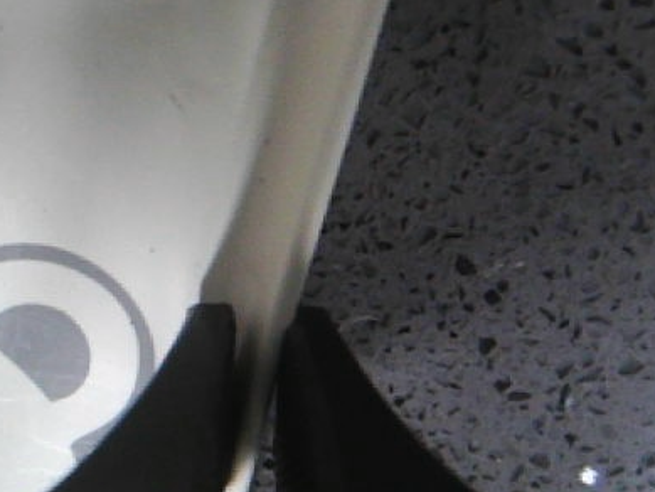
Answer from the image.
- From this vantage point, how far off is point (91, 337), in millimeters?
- It's 132 millimeters away.
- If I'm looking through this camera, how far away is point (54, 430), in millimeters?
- Point (54, 430) sits about 138 millimeters away.
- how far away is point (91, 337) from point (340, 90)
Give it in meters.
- Somewhere around 0.056 meters.
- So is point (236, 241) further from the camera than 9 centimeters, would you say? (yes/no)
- yes
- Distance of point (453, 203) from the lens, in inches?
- Around 4.7 inches.
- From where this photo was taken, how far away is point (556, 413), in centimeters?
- Looks like 13.4 centimeters.
